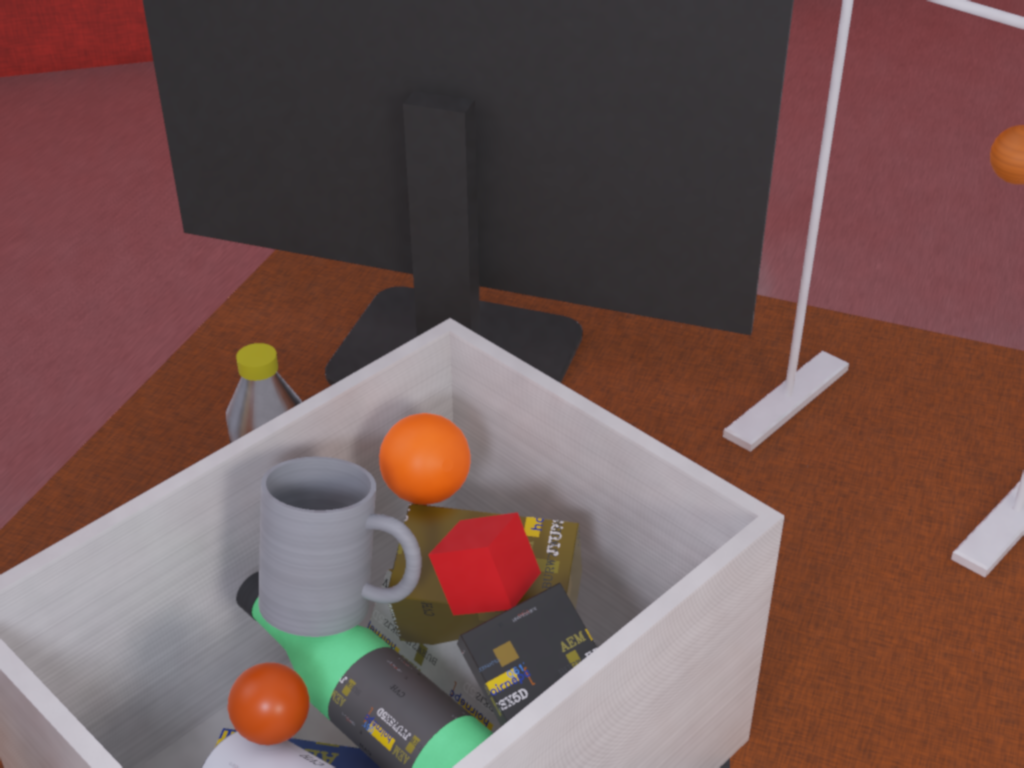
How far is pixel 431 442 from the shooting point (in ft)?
3.048

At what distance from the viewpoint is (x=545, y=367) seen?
131.5 centimetres

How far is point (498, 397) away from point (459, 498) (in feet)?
0.451

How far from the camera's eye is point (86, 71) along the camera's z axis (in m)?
3.425

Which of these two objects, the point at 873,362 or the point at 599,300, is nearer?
the point at 599,300

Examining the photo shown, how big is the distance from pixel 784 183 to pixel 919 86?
0.607m

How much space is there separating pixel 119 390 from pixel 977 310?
1.580m

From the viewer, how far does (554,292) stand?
1259mm

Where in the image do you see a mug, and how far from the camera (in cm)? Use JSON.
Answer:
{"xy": [324, 547], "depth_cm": 84.9}

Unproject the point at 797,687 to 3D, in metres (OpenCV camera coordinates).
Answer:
(0.211, 0.225, 1.024)

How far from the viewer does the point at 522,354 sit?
133.2 cm

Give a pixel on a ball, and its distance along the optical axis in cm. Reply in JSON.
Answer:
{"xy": [268, 703], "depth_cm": 78.3}

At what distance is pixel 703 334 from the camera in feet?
4.503

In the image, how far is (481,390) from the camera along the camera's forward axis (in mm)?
1011

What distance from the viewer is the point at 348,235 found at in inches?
50.98

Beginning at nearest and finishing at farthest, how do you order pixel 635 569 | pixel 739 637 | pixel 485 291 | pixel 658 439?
pixel 739 637, pixel 635 569, pixel 658 439, pixel 485 291

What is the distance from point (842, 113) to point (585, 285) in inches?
85.64

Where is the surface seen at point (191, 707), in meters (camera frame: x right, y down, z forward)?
(-0.227, 0.230, 0.982)

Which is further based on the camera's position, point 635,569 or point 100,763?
point 635,569
